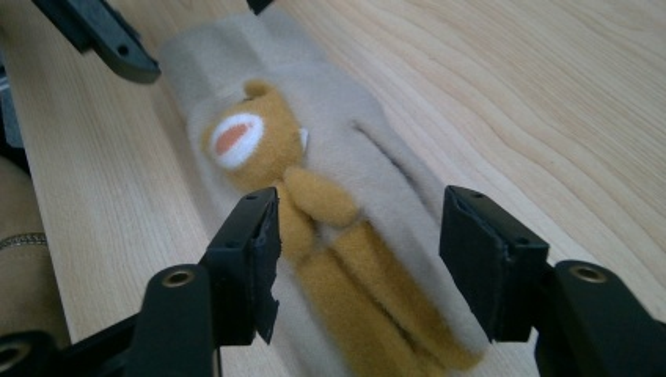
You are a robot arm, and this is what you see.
Question: What is the distance between the camera and the spot at pixel 603,253?
Answer: About 6.1 inches

Question: closer one? the pouch near 377,134 / the spot at pixel 503,123
Answer: The pouch near 377,134

Question: The spot at pixel 528,189 — depth?
Answer: About 6.7 inches

Question: Is the spot at pixel 399,248 out past 10 inches from the camera?
Answer: No

Question: Give the depth of the spot at pixel 583,27 relative to the camera.
Answer: About 8.5 inches

Question: Does the spot at pixel 220,121 lie farther from the camera than the spot at pixel 165,244?
Answer: No

Question: Using depth, how far is the spot at pixel 503,123 from the pouch near 377,134?
Answer: About 3.6 inches

